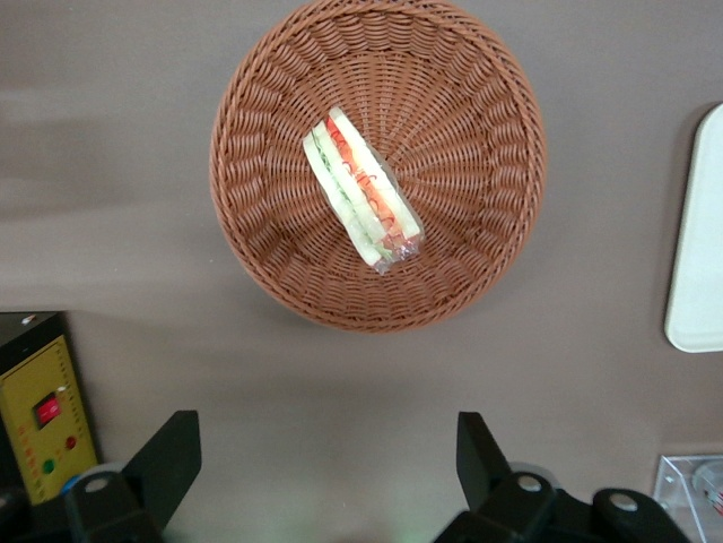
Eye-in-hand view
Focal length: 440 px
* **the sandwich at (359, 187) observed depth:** 34.4 centimeters
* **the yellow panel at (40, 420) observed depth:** 43.5 centimeters
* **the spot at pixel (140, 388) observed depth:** 51.2 centimeters
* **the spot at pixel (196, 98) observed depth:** 41.2 centimeters
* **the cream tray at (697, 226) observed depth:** 45.2 centimeters
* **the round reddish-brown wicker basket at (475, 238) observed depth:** 43.5 centimeters
